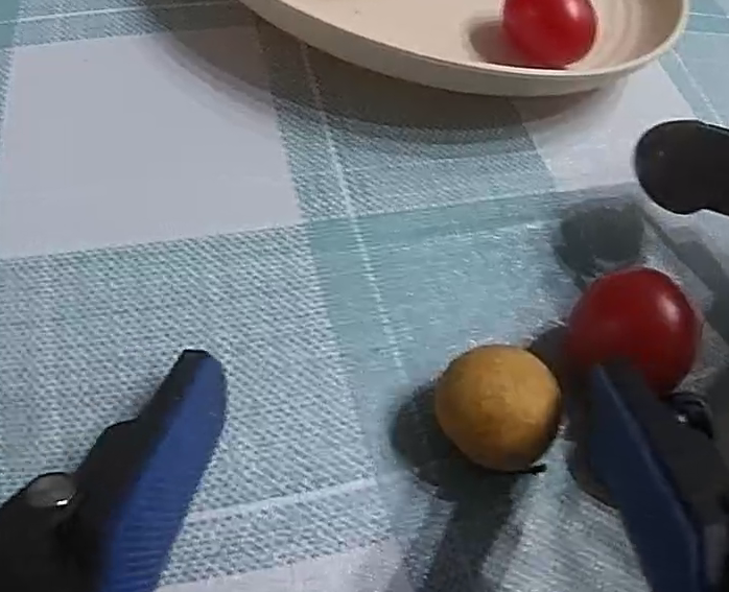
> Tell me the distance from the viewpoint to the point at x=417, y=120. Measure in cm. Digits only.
17.8
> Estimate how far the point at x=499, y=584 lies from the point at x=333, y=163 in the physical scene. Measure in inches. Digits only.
4.3
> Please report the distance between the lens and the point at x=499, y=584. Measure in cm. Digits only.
12.4
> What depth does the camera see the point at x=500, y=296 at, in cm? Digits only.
15.6
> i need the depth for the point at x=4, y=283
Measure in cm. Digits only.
13.2
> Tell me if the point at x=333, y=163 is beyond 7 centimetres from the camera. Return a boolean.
True
